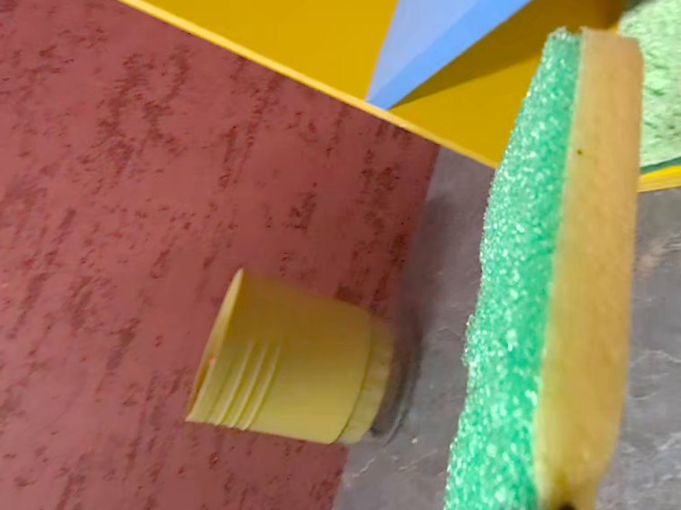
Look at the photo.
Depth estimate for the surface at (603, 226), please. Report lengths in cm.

9.7 cm

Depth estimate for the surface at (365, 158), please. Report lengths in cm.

71.6 cm

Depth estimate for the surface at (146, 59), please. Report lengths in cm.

67.1 cm

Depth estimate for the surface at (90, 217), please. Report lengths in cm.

66.0 cm

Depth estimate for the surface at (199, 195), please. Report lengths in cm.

68.0 cm

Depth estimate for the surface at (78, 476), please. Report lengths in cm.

65.7 cm

